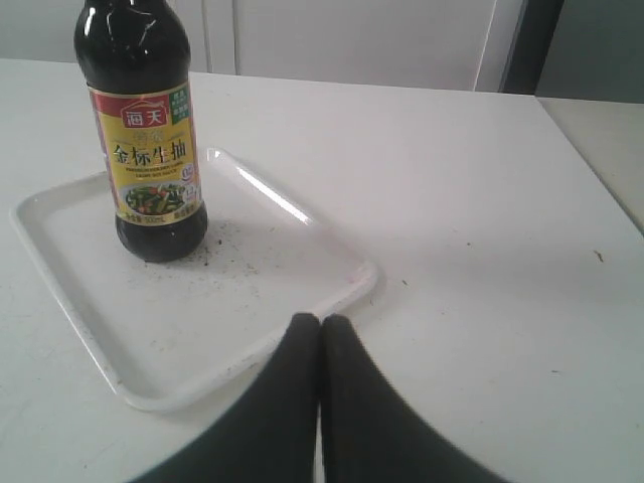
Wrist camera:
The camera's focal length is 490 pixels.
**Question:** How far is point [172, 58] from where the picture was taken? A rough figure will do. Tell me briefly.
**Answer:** Maybe 12 in.

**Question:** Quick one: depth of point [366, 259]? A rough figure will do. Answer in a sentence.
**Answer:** Its depth is about 15 in.

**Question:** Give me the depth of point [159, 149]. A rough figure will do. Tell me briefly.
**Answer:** Around 13 in.

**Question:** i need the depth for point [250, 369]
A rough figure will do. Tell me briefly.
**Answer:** Depth: 12 in.

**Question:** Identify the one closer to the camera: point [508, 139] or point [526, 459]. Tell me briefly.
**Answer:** Point [526, 459].

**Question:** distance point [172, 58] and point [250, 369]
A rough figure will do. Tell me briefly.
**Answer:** roughly 8 in

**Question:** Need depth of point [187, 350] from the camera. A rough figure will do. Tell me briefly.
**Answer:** 12 in.

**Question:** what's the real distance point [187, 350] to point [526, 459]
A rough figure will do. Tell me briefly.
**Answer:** Best guess: 8 in.

